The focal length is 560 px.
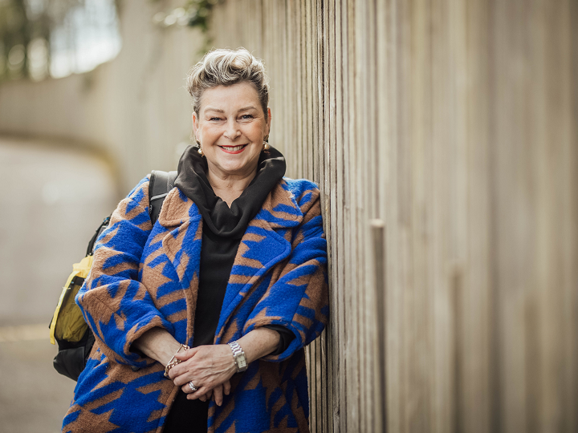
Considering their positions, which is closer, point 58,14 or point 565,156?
point 565,156

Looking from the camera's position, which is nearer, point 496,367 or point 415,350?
point 496,367

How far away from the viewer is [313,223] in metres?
2.25

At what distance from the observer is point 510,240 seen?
100cm

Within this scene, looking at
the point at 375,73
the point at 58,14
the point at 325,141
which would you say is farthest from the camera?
the point at 58,14

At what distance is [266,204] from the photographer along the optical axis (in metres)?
2.19

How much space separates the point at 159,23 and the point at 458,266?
7246 millimetres

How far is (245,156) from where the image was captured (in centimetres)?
225

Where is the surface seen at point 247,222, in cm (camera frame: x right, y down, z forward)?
(-16, 2, 217)

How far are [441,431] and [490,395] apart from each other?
0.77 ft

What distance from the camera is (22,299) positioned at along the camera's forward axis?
20.2 ft

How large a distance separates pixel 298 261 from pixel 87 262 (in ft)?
3.09

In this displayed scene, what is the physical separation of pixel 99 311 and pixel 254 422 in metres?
0.69

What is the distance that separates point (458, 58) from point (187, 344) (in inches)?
54.8

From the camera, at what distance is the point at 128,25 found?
10.7 metres

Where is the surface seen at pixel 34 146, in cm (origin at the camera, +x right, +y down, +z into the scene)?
(-914, -252, 1990)

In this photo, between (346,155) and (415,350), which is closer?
(415,350)

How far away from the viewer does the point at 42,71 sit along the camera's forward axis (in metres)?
29.3

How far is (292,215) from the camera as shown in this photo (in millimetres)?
2173

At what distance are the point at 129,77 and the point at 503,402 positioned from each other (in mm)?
11039

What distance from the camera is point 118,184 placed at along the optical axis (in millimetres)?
12780

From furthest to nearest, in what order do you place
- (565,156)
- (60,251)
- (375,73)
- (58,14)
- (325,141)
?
(58,14) → (60,251) → (325,141) → (375,73) → (565,156)

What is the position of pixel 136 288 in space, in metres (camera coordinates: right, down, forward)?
(-0.56, 0.26, 2.05)
